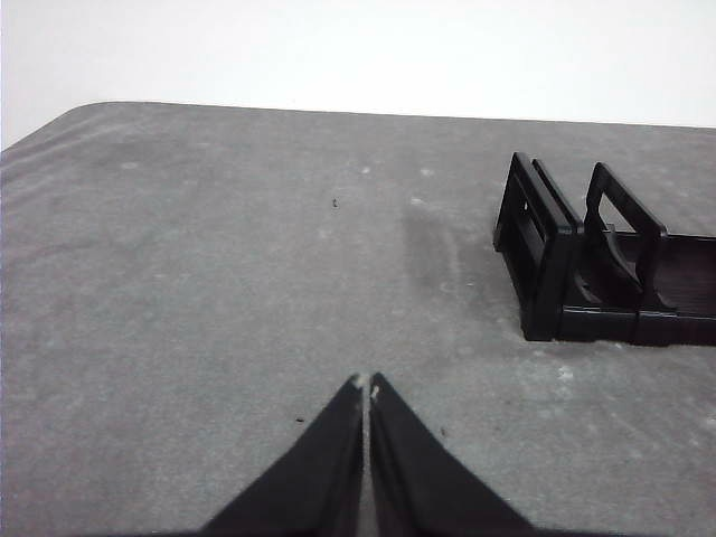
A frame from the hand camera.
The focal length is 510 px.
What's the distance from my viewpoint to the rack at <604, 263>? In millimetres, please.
367 millimetres.
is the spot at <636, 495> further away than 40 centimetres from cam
No.
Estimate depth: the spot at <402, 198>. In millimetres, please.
481 millimetres.
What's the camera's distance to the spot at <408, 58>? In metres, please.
0.670 metres.
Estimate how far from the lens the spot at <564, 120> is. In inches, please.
28.0 inches.
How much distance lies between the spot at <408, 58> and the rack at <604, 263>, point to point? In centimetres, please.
42.4 centimetres.
